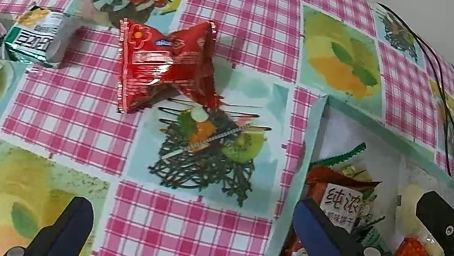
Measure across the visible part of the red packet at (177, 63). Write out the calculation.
Actual size ≈ 7.0 cm
Endpoints: (121, 65), (212, 63)
Apparent size = √((212 − 121)² + (65 − 63)²) = 91 px
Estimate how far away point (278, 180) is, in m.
0.199
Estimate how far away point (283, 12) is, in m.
0.251
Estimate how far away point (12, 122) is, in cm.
18.9
